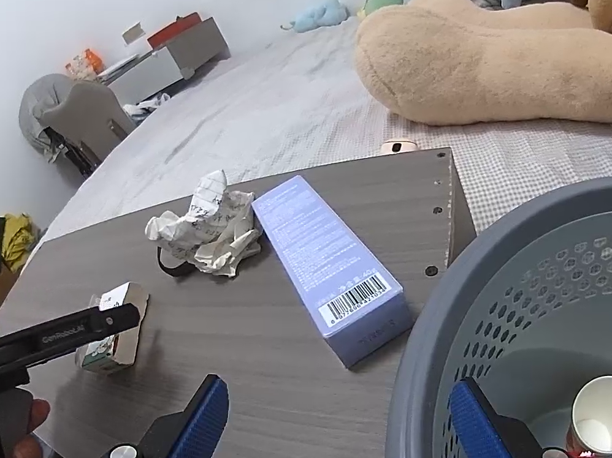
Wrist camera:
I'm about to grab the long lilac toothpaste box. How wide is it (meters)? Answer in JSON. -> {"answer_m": 0.044}
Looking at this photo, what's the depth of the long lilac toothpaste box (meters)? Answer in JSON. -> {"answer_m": 0.177}
